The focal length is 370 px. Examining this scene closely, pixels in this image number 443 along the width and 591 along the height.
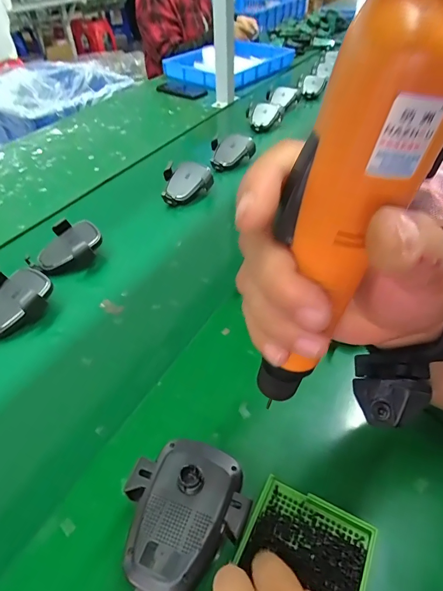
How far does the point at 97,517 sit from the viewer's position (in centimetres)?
32.1

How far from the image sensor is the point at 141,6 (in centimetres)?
121.9

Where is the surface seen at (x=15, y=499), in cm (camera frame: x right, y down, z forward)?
(-21.8, 21.6, 38.8)

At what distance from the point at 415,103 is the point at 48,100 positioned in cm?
151.7

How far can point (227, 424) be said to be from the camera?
0.374 m

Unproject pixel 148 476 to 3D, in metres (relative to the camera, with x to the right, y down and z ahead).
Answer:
(-0.057, 0.142, 0.286)

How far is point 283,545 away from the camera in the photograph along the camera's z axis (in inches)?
11.25

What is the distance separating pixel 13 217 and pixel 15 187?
0.114 m

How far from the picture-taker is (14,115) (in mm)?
993

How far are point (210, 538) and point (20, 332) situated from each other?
1.185ft

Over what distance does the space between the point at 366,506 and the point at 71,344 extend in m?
0.375

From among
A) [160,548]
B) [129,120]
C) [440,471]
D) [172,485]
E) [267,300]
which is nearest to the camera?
[267,300]

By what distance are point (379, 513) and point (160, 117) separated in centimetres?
96.8

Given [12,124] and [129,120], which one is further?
[12,124]

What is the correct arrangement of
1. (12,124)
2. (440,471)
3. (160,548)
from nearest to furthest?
(160,548) < (440,471) < (12,124)

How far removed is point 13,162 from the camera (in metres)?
0.809

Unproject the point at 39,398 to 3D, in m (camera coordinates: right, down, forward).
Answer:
(-0.216, 0.123, 0.435)

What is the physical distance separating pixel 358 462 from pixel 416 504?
5.5 cm

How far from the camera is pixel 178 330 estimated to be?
1.522 feet

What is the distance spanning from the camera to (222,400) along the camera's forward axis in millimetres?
382

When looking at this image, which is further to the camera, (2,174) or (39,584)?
(2,174)

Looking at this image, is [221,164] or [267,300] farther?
[221,164]

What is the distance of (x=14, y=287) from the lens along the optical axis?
507mm
